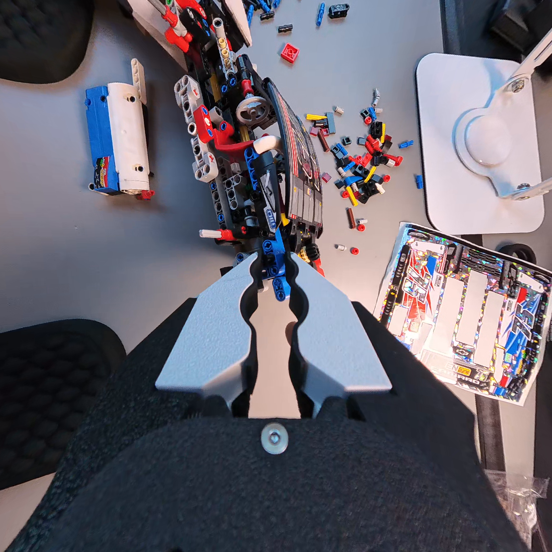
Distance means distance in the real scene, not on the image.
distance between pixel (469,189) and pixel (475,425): 11.2 inches.
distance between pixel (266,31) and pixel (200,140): 8.4 inches.
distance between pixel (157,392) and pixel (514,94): 19.2 inches.
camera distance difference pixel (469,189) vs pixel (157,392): 8.8 inches.
